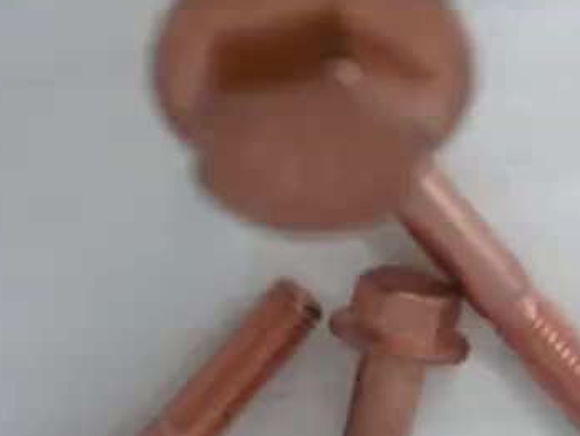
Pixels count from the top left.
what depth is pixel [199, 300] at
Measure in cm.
Somewhere near 23.8 cm.
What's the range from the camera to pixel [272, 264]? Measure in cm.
Roughly 23.7 cm from the viewpoint.
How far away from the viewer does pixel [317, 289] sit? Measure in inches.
Looks like 9.2 in.
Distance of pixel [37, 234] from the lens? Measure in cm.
Maybe 24.5 cm.
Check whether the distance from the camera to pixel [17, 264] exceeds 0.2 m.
yes
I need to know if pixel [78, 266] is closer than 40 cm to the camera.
yes
